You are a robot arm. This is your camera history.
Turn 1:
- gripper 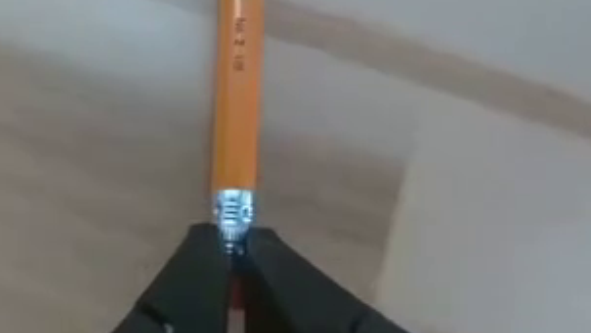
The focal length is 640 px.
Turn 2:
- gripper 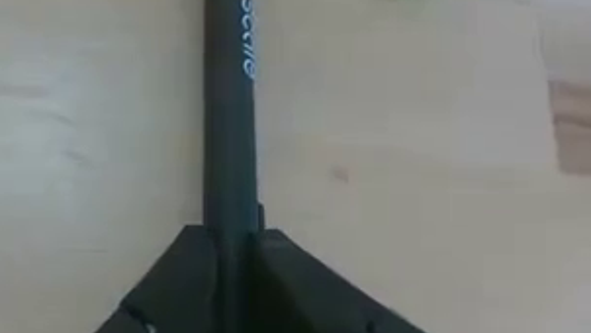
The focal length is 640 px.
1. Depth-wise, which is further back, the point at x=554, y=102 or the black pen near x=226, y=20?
The point at x=554, y=102.
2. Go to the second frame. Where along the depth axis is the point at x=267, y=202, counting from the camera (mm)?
131 mm.
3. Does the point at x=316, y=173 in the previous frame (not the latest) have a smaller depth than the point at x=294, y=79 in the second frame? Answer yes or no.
Yes.
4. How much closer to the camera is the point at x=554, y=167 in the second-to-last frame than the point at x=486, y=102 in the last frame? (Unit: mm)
28 mm.
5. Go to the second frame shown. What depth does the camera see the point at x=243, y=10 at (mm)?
135 mm.
